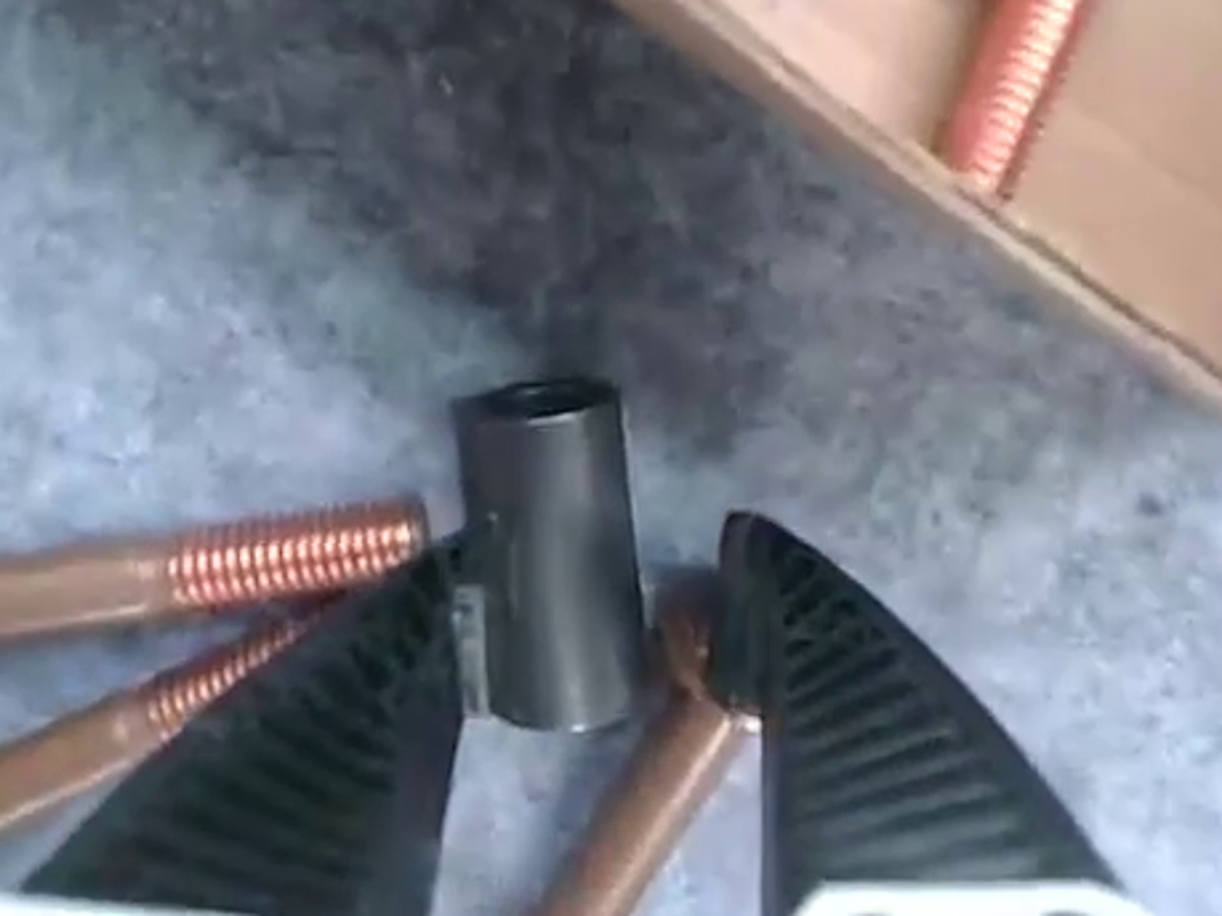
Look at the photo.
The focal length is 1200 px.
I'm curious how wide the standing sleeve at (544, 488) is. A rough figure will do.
17 millimetres
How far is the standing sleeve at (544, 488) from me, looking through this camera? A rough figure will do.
109 millimetres
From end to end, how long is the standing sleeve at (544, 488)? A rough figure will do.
33 millimetres
